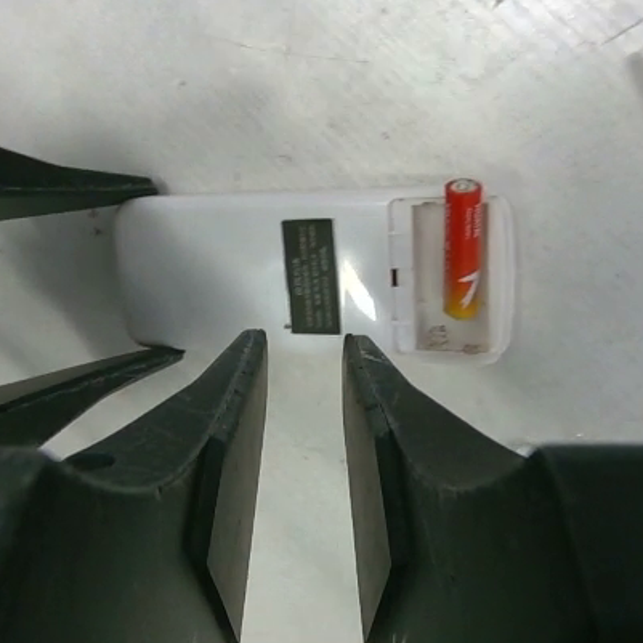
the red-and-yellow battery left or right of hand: right
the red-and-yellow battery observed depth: 172 millimetres
